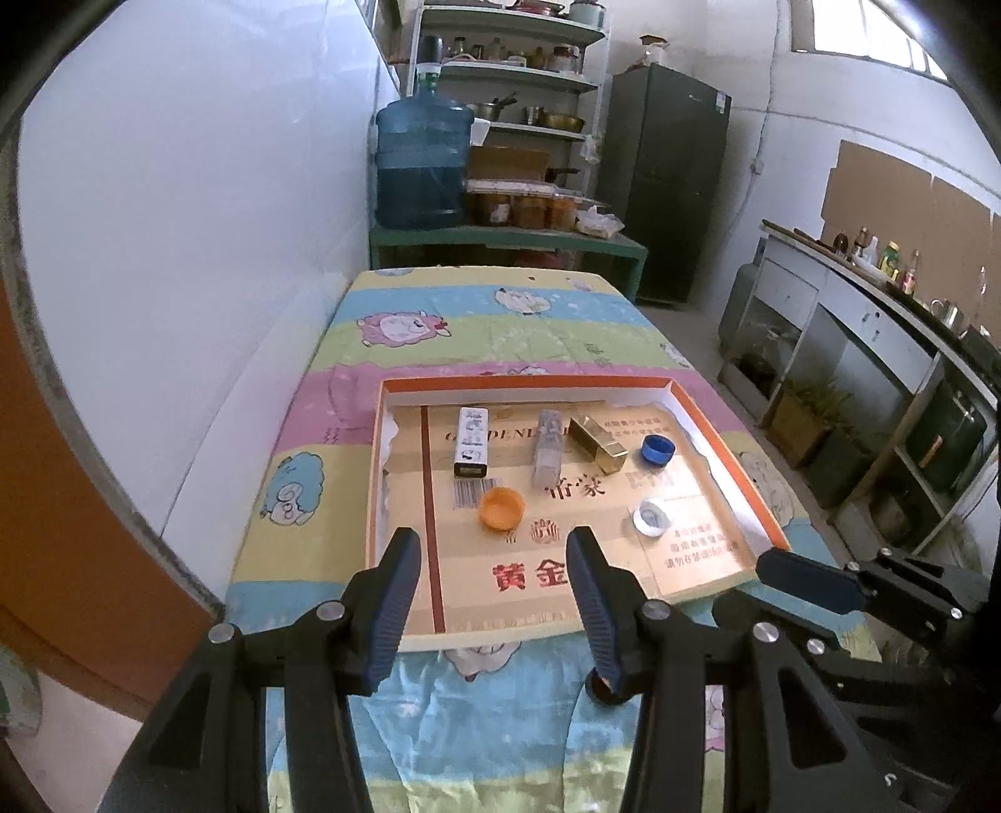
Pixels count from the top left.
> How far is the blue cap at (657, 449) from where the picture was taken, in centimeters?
33.1
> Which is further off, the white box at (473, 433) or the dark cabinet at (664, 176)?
dark cabinet
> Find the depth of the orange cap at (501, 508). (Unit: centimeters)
26.5
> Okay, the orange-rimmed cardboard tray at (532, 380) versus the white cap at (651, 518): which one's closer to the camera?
white cap
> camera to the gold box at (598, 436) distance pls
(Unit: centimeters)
31.3
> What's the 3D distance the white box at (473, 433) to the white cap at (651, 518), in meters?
0.157
